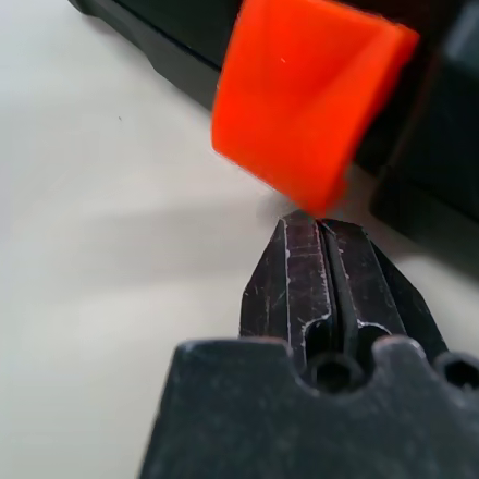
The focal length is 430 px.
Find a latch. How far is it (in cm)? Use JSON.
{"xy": [307, 108], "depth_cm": 7.6}
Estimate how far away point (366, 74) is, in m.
0.068
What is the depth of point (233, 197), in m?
0.118
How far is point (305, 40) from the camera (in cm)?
7.0
